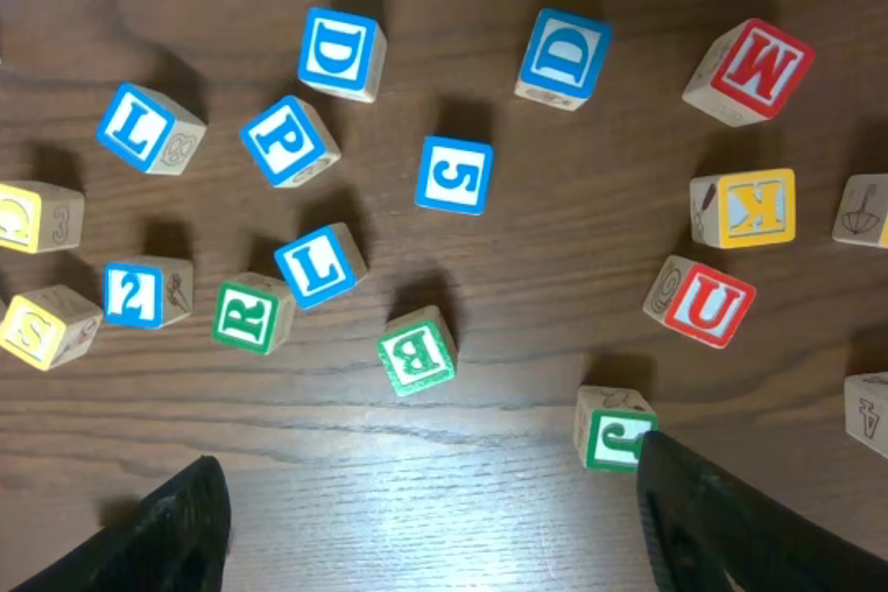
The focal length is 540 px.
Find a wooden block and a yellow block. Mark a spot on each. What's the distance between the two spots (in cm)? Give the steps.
Wooden block: at (615, 418), depth ≈ 24.3 cm
Yellow block: at (758, 194), depth ≈ 21.9 cm
Offset in the image plane ≈ 11.0 cm
Depth offset = 24.3 − 21.9 = 2.4 cm
Straight-line distance = √(offset in the image plane² + depth offset²) = √(11.0² + 2.4²) = 11.3 cm
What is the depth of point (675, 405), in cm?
27.0
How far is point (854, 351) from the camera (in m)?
0.256
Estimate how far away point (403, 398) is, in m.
0.284
